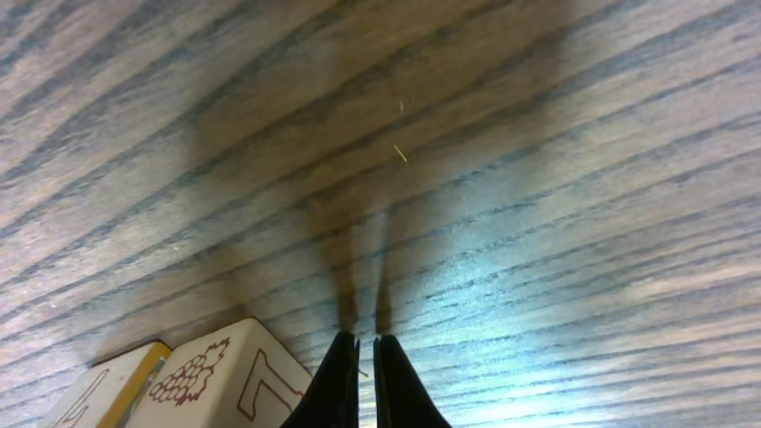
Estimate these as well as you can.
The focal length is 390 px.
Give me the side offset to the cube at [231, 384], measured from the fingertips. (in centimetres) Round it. 3 left
